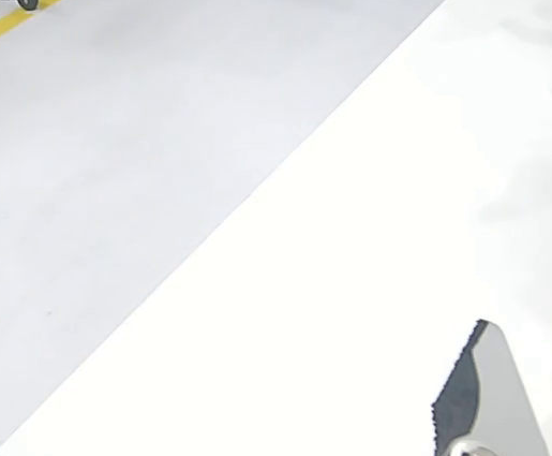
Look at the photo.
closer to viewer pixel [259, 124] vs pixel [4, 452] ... Pixel [4, 452]
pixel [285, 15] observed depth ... 71.9 inches
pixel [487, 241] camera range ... 15.0 inches
